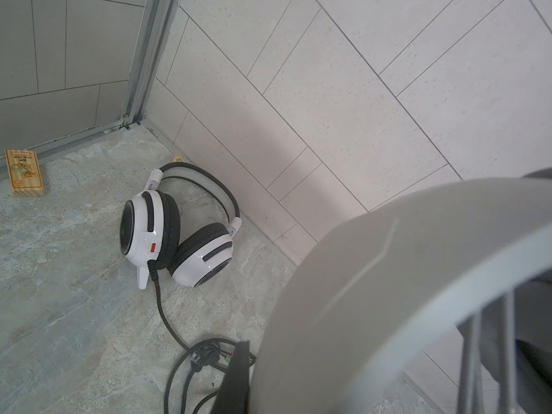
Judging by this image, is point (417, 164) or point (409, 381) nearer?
point (417, 164)

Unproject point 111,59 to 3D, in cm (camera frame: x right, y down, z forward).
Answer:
(-27.0, -22.5, 36.7)

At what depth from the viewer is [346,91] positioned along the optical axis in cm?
36.5

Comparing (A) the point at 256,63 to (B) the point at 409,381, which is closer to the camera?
(A) the point at 256,63

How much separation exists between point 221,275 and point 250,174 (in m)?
0.203

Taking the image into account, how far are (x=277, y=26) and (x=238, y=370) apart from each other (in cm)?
40.5

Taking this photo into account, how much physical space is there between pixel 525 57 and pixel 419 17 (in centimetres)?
12.1

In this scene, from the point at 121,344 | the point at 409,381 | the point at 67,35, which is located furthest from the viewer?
the point at 409,381

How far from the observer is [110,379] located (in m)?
0.235

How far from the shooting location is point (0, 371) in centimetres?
18.7

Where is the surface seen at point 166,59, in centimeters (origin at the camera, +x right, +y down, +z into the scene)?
(-20.2, -25.2, 42.0)

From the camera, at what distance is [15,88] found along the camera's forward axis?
10.73 inches

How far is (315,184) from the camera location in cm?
45.3

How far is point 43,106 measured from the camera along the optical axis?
31.8 cm

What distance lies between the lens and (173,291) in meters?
0.329

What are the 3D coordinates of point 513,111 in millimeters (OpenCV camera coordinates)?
(291, -110, 323)

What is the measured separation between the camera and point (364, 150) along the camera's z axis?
398mm

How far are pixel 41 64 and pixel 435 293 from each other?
45.3 centimetres

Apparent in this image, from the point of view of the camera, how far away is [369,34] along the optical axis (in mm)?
326

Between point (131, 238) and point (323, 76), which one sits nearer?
point (131, 238)

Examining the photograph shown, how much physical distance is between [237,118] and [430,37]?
290mm

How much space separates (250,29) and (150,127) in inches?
10.79

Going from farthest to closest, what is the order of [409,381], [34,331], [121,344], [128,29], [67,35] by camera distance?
[409,381] > [128,29] > [67,35] > [121,344] > [34,331]
